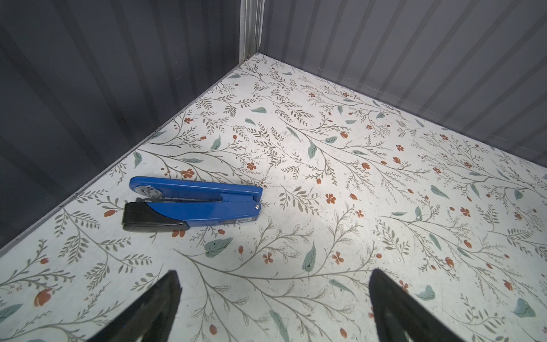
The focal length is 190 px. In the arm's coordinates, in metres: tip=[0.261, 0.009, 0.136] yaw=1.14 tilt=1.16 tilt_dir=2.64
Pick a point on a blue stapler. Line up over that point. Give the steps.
Blue stapler: pixel (181, 204)
Going straight down, the gripper lands at: (252, 311)
Gap right in the picture ≈ -0.087 m
Gap up in the picture ≈ 0.090 m
Picture right, in the arm's axes = (cos(yaw), sin(yaw)) = (cos(1.14), sin(1.14)) = (0.418, 0.909)
Picture up, in the arm's axes = (-sin(yaw), cos(yaw)) = (-0.909, 0.418)
Move = gap right × picture right + gap up × picture up = -0.087 × (0.418, 0.909) + 0.090 × (-0.909, 0.418) = (-0.118, -0.041) m
Target = tip + move = (0.261, 0.009) + (-0.118, -0.041) = (0.143, -0.032) m
Length of the move = √((-0.118)² + (-0.041)²) = 0.125 m
Lined up before the move (within 0.02 m)? 0.125 ≥ 0.02, so no
